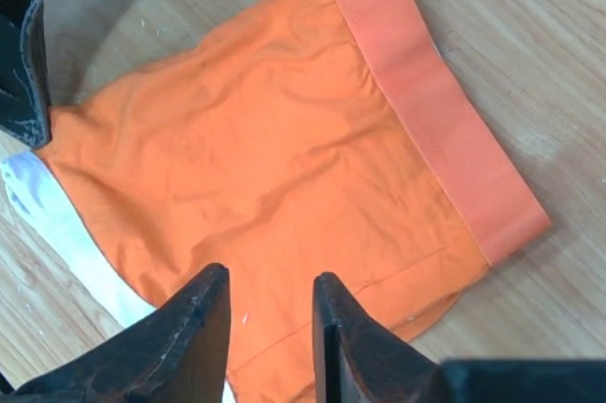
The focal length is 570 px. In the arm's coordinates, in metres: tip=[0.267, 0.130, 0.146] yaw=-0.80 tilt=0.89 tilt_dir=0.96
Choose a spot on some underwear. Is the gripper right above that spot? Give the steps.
Underwear: at (287, 154)
Going straight down, the gripper lands at: (346, 246)
Error right in the picture: about -0.028 m
Error up in the picture: about 0.044 m
Picture right, in the arm's axes = (cos(yaw), sin(yaw)) = (cos(-0.80), sin(-0.80)) = (0.697, -0.717)
Picture up, in the arm's axes = (-sin(yaw), cos(yaw)) = (0.717, 0.697)
Move = error right * picture right + error up * picture up = -0.028 * (0.697, -0.717) + 0.044 * (0.717, 0.697) = (0.012, 0.051) m
Target = tip + move = (0.267, 0.130) + (0.012, 0.051) = (0.279, 0.181) m
Length of the move = sqrt(0.012^2 + 0.051^2) = 0.052 m
Lined up (within 0.02 m)? 0.052 >= 0.02, so no
